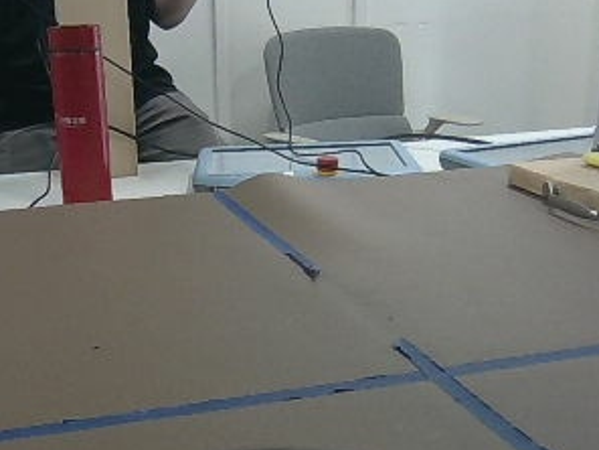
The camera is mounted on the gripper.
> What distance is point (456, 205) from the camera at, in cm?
73.4 centimetres
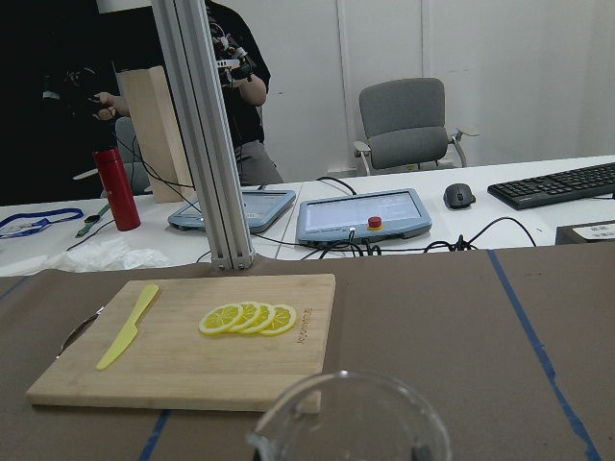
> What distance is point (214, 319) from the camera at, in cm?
57.0 centimetres
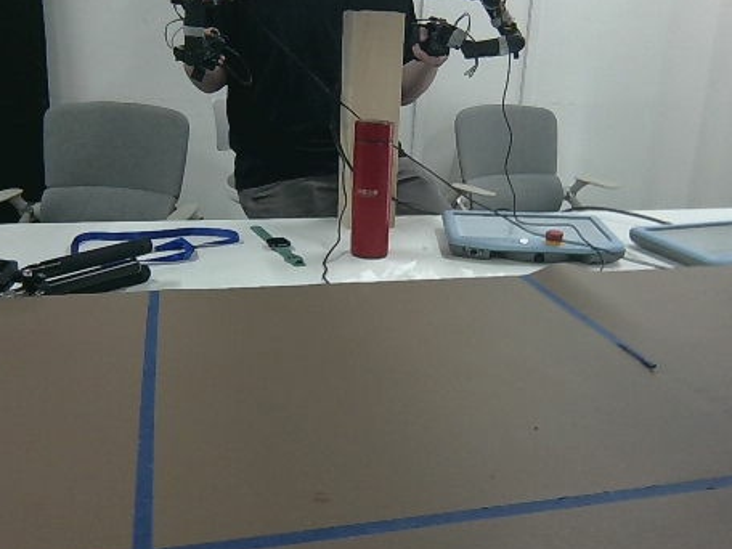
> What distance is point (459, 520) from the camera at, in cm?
41.9 centimetres
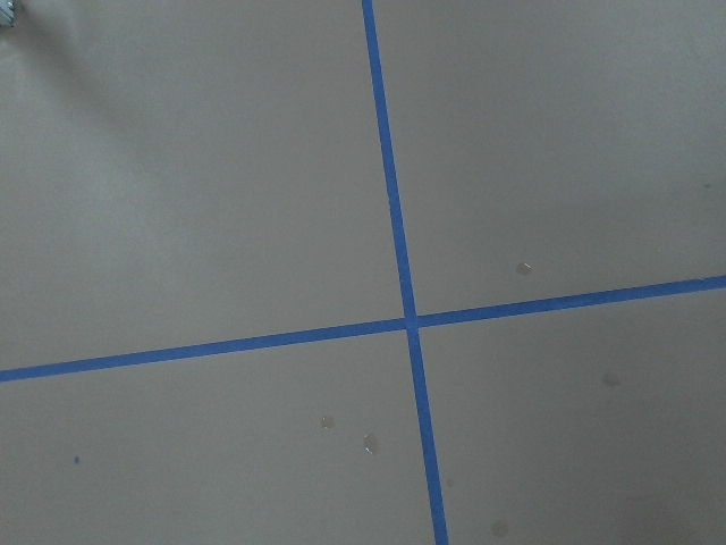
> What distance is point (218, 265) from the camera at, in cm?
47.2 centimetres
